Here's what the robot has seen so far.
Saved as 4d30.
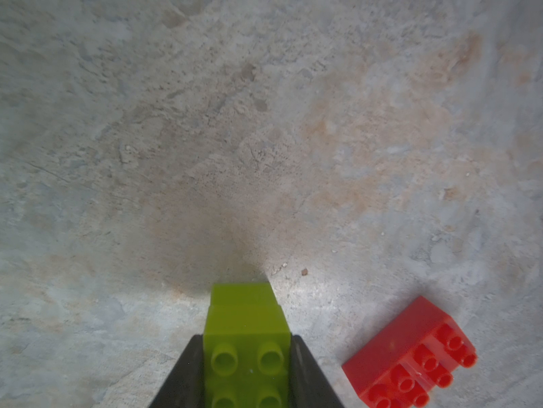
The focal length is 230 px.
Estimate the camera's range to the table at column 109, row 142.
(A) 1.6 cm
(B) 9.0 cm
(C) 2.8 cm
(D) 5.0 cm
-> (B) 9.0 cm
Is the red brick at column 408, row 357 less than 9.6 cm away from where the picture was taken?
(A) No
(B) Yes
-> (A) No
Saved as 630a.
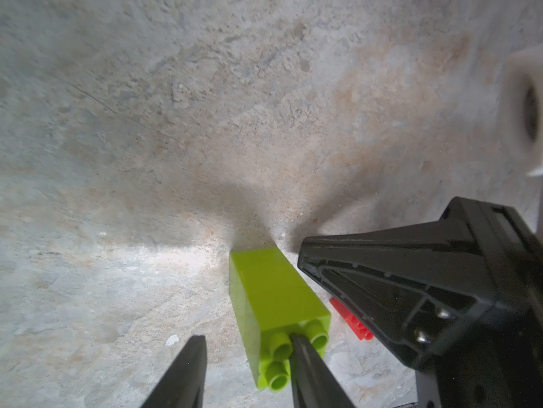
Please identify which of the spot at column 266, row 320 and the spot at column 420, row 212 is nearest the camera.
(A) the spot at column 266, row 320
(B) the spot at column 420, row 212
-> (A) the spot at column 266, row 320
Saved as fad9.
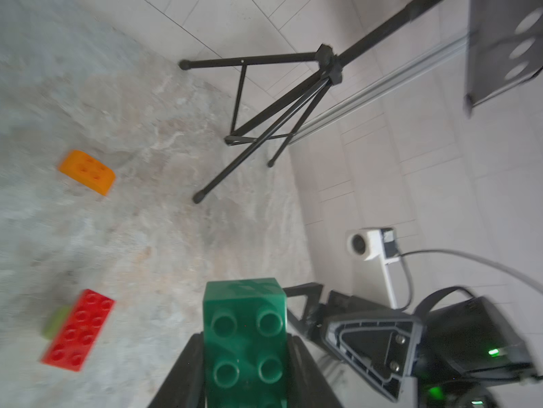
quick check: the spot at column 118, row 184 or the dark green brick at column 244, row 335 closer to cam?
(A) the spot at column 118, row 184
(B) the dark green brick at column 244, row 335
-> (B) the dark green brick at column 244, row 335
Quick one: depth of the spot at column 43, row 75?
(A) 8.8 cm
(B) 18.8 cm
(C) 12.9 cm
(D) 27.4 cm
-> (D) 27.4 cm
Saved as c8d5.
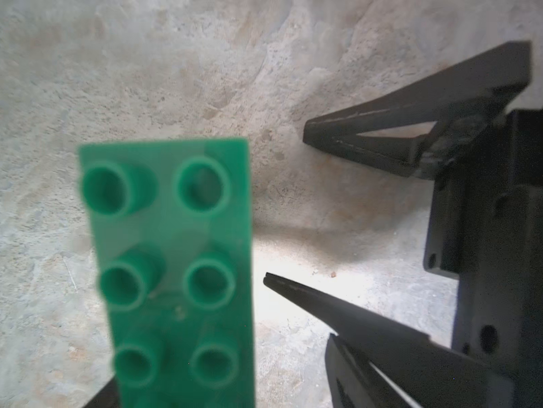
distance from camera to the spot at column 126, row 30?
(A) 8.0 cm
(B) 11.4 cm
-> (B) 11.4 cm
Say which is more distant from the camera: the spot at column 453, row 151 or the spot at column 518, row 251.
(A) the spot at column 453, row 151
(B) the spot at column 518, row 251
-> (A) the spot at column 453, row 151
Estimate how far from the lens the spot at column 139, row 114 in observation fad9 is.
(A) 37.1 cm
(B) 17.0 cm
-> (A) 37.1 cm
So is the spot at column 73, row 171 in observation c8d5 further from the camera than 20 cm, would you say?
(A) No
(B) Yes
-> (A) No
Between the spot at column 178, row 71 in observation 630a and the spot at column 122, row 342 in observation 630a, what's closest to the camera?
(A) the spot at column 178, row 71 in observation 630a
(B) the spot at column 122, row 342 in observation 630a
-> (A) the spot at column 178, row 71 in observation 630a
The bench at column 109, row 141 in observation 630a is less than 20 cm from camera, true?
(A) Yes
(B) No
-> (A) Yes
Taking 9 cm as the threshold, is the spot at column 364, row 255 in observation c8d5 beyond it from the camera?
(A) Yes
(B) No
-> (A) Yes
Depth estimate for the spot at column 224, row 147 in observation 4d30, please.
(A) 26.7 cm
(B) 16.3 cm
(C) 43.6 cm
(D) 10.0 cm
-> (D) 10.0 cm
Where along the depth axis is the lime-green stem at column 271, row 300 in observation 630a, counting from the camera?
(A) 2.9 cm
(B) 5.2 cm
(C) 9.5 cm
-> (C) 9.5 cm
